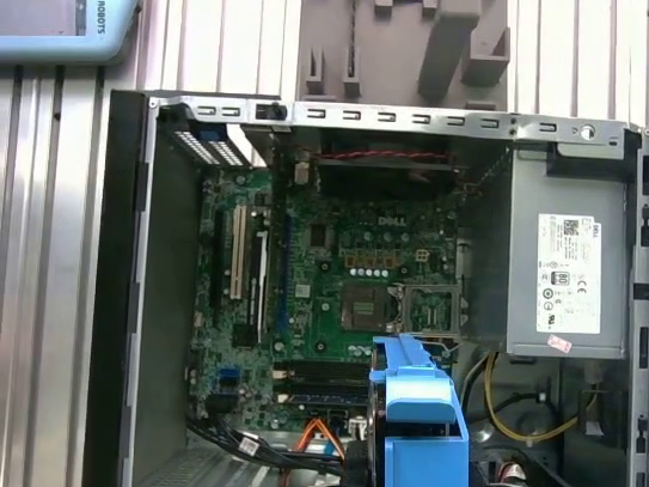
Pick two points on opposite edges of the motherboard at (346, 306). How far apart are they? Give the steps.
Actual size ≈ 24.3 cm
Edges: (196, 294), (459, 315)
Size in the image = √((459 - 196)² + (315 - 294)²) = 264 px
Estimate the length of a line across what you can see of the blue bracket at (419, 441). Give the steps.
Actual size ≈ 2.1 cm
Edges: (384, 444), (468, 437)
Size in the image = √((468 - 384)² + (444 - 437)²) = 84 px
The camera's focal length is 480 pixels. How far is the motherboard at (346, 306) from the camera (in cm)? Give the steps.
Depth = focal length × actual size / size in the image = 480 × 24.3 / 264 = 44.2 cm
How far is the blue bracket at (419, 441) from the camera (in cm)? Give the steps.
Depth = focal length × actual size / size in the image = 480 × 2.1 / 84 = 12.0 cm
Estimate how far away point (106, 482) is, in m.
0.28
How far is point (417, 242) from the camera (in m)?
0.45
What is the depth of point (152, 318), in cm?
33.7
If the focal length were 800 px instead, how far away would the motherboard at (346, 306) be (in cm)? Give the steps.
Depth = focal length × actual size / size in the image = 800 × 24.3 / 264 = 73.6 cm
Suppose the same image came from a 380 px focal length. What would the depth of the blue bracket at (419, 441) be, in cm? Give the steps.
Depth = focal length × actual size / size in the image = 380 × 2.1 / 84 = 9.5 cm
